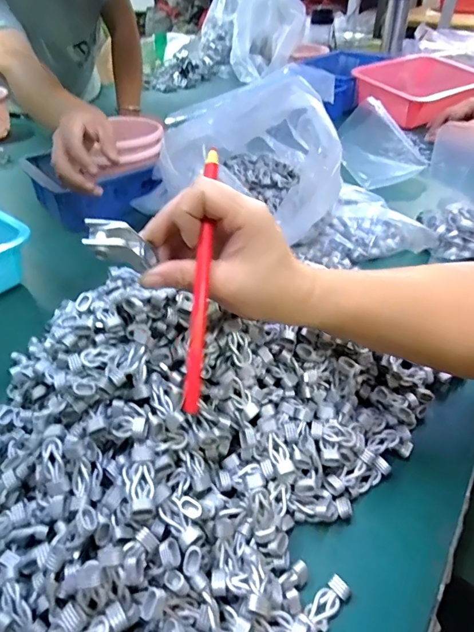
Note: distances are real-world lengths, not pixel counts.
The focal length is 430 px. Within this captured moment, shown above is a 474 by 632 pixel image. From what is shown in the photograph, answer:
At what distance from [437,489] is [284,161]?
45.2 centimetres

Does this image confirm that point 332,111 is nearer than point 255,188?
No

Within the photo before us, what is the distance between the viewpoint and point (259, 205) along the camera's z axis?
27.3 cm

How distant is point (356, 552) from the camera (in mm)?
307

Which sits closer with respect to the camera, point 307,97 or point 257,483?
point 257,483

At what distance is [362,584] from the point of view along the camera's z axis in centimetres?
29.2

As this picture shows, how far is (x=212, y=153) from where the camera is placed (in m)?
0.283

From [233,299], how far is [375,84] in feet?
3.004

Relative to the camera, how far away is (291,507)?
1.050 ft

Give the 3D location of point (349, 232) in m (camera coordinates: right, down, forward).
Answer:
(0.154, -0.115, 0.595)

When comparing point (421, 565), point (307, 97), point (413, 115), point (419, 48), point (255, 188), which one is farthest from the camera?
point (419, 48)

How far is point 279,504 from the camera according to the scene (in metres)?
0.321

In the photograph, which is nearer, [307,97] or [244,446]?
[244,446]

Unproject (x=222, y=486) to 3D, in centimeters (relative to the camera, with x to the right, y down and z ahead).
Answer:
(-1.1, 12.4, 31.5)

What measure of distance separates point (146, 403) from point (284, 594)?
15.3 cm

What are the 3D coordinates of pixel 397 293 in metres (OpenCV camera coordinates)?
(0.108, -0.015, 0.292)

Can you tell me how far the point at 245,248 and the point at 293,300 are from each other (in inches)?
1.90

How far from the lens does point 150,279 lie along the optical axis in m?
0.279

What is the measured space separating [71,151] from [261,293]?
0.292 metres

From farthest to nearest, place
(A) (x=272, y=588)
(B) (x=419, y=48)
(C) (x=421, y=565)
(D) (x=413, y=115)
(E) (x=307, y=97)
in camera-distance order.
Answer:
(B) (x=419, y=48), (D) (x=413, y=115), (E) (x=307, y=97), (C) (x=421, y=565), (A) (x=272, y=588)

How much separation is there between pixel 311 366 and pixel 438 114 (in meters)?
0.815

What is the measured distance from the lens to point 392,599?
11.24 inches

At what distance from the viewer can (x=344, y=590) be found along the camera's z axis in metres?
0.284
